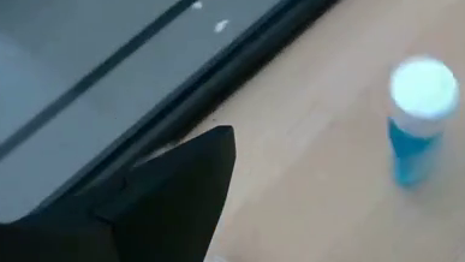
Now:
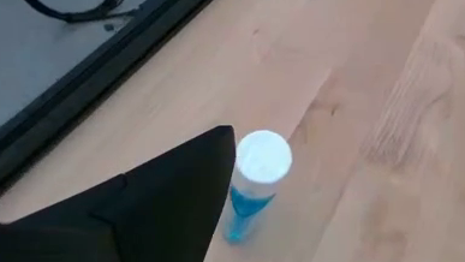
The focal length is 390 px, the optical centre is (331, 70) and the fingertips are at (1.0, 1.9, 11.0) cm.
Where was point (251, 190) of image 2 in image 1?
[412, 126]
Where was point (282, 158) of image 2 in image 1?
[442, 90]
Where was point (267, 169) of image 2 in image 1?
[424, 101]
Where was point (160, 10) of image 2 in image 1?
out of view
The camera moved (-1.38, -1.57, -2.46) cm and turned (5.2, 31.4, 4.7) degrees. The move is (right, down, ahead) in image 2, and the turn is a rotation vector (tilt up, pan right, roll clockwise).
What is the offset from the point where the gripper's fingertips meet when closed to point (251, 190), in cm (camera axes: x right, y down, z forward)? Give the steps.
Same point in image 1: (412, 126)
Lens distortion: small
With the camera's turn undone = (412, 126) rotated by (-5.2, -31.4, -4.7) degrees = (198, 168)
Shift in x = 198 − 251 = -53 px
Pixels from centre = 198 − 331 = -133 px
Depth = (focal length × move right − pixels from centre × move ahead) / shift = (390 × (-1.38) − (-133) × (-2.46)) / (-53) = (-538.2 − 327.18) / (-53) = -865.38 / (-53) = 16.3 cm
Right of the camera = (x − centre x) × depth / focal length = (251 − 331) × 16.3 / 390 = -3.3 cm
Down from the camera = (y − centre y) × depth / focal length = (190 − 70) × 16.3 / 390 = 5.0 cm
From the fingertips = (right, down, depth) − fingertips = (-3.3, 5.0, 16.3) − (1.0, 1.9, 11.0) = (-4.3, 3.1, 5.3) cm
Is that point where the fingertips would close? no
